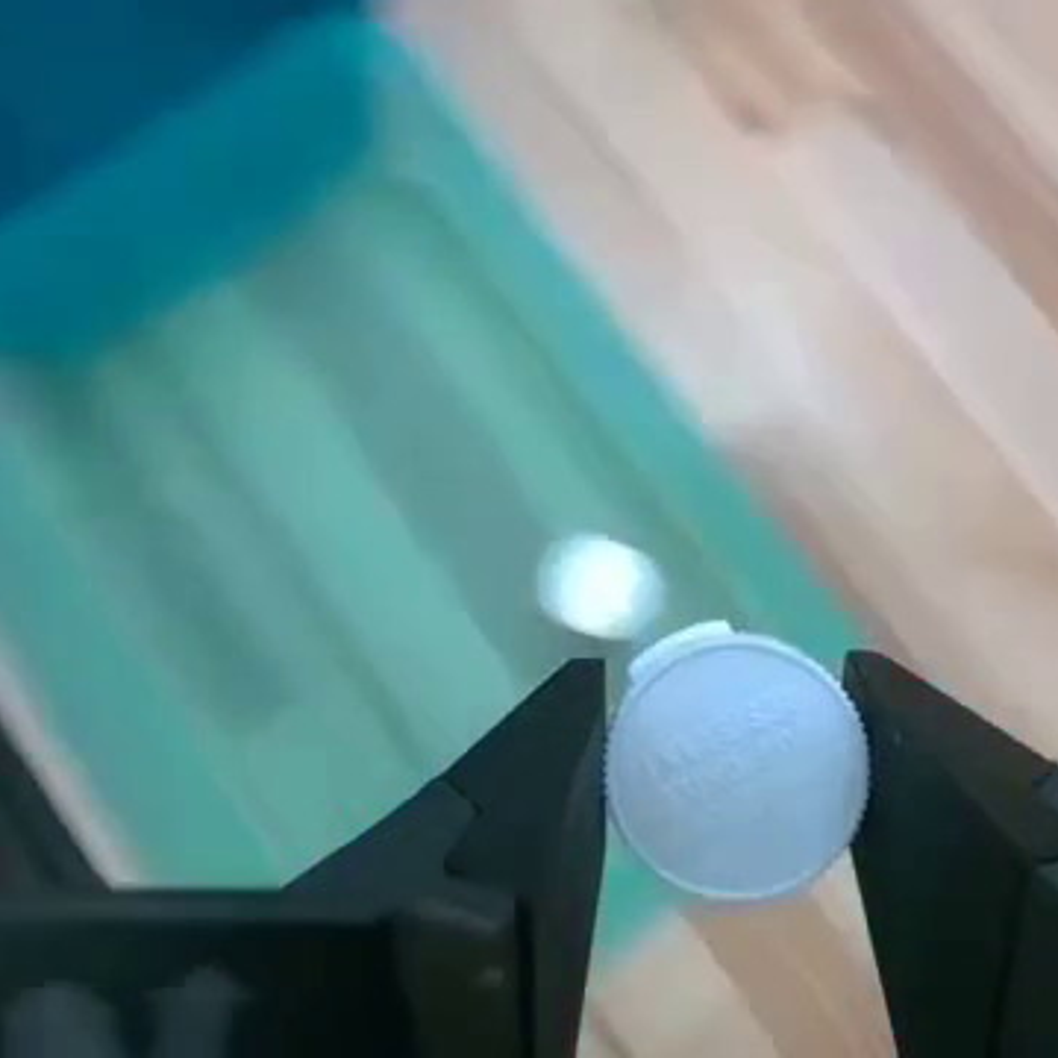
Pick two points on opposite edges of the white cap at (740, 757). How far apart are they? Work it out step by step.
Actual size: about 2.5 cm
Endpoints: (696, 891), (778, 643)
Apparent size = sqrt((778 - 696)^2 + (891 - 643)^2) = 261 px
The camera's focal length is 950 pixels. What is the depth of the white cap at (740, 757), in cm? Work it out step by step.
Distance from the camera = focal length * actual size / apparent size = 950 * 2.5 / 261 = 9.1 cm
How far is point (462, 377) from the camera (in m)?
0.322
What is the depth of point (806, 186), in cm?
33.0
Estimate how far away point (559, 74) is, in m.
0.338
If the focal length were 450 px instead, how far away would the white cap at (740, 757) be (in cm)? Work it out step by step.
Distance from the camera = focal length * actual size / apparent size = 450 * 2.5 / 261 = 4.3 cm
